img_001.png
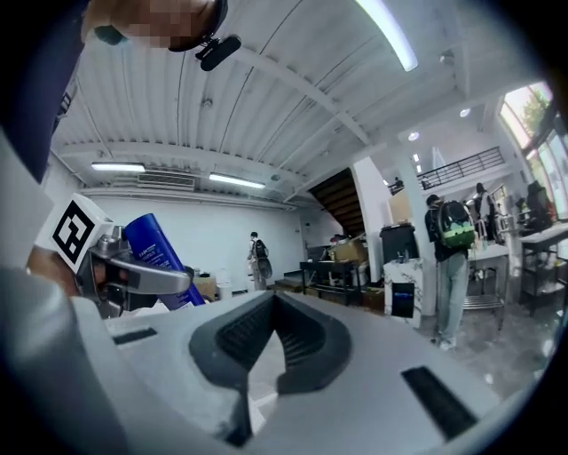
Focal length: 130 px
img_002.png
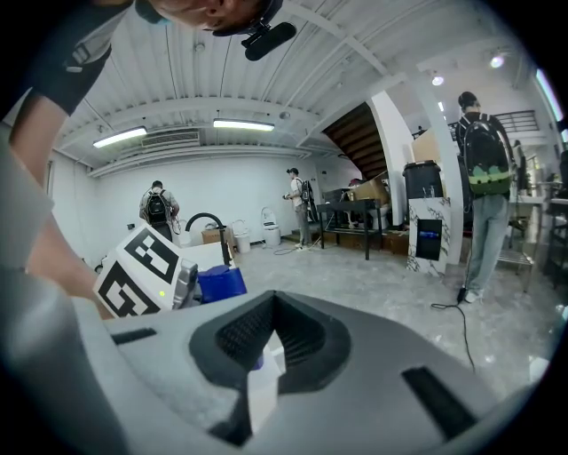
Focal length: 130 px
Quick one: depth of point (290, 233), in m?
About 3.95 m.
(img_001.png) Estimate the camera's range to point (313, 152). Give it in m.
Roughly 2.29 m from the viewpoint.
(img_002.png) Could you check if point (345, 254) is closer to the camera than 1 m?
nope
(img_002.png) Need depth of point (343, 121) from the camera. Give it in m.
It's roughly 2.26 m from the lens.
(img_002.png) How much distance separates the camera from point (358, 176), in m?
5.19 m, roughly.
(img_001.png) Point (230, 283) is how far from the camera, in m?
Maybe 2.97 m.
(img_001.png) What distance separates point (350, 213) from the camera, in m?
Estimated at 3.62 m.
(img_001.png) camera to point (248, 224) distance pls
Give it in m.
About 3.75 m from the camera.
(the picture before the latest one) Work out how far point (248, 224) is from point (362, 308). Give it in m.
That's roughly 3.29 m.
